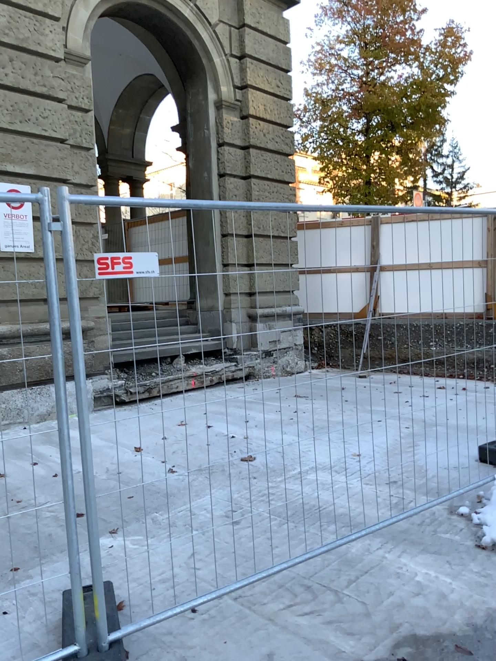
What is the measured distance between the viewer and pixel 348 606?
2.62m

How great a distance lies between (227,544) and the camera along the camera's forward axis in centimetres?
334

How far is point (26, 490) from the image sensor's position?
4383 millimetres

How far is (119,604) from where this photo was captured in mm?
2725

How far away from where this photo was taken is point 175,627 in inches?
98.3

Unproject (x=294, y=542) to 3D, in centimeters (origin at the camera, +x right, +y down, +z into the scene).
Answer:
(29, 133, 332)

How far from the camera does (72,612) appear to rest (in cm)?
219

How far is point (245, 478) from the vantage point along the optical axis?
4.32 m

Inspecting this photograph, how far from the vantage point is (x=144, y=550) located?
3.29 m

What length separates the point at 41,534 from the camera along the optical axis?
11.9 ft

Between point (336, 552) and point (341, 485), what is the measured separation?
0.98 m

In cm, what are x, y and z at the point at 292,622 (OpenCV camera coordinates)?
(21, 138, 252)

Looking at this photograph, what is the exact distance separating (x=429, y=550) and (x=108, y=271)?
2362 millimetres

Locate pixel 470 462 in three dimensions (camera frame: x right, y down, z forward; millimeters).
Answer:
(1743, 1085, 4273)
